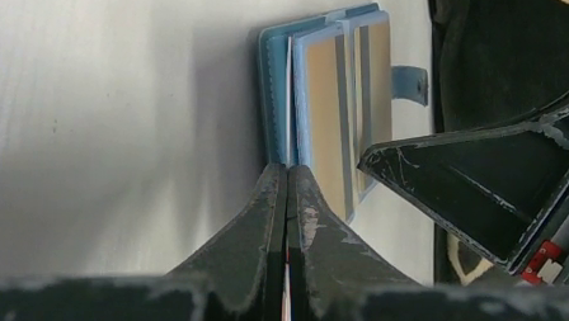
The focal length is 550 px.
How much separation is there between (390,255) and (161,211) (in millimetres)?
269

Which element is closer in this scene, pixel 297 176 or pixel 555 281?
pixel 297 176

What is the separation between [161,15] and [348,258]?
9.2cm

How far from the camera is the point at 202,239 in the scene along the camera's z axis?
172 millimetres

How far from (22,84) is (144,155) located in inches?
1.62

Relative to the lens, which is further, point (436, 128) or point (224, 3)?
point (436, 128)

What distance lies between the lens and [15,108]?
108mm

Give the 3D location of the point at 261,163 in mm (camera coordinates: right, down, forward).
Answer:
(-9, 1, 204)

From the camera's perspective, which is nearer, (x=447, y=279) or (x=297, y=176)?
(x=297, y=176)

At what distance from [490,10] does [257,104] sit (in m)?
0.359

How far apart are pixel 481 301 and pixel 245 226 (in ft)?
0.227

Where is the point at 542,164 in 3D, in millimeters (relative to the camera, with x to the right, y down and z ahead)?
(111, 2, 234)

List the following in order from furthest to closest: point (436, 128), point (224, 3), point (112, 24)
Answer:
point (436, 128) → point (224, 3) → point (112, 24)

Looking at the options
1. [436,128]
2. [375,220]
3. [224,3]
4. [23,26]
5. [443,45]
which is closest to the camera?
[23,26]

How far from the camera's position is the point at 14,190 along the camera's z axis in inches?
4.31

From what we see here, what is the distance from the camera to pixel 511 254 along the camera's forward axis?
23.9cm

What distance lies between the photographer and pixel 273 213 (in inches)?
4.18

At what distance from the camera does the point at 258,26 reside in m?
0.195

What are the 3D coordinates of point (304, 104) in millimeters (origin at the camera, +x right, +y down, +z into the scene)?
(7, -21, 206)

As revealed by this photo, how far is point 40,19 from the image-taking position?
11.1 centimetres

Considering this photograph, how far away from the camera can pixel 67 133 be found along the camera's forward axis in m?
0.120

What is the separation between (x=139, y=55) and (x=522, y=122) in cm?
17.6

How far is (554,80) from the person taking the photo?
45.7 cm
